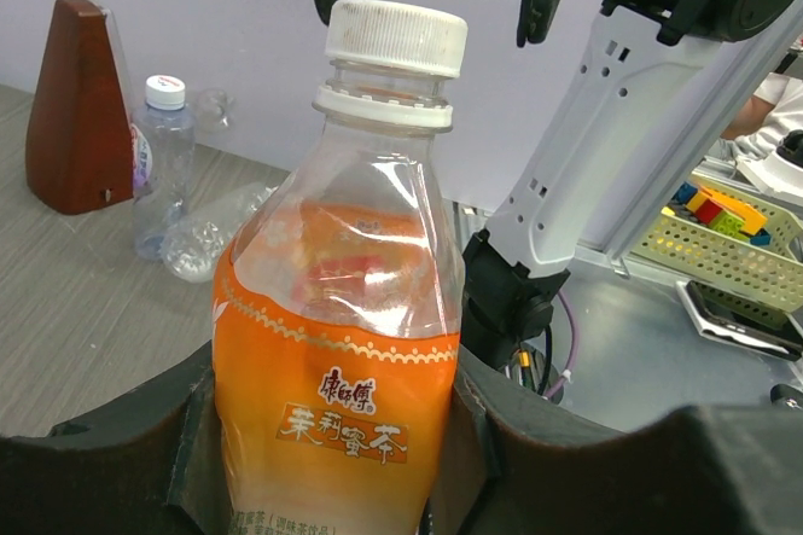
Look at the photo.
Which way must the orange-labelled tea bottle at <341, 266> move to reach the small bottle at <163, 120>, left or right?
left
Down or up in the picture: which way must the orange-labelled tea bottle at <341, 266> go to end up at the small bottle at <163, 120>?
up
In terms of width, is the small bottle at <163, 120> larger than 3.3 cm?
yes
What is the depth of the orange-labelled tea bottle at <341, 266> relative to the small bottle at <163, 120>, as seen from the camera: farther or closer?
closer
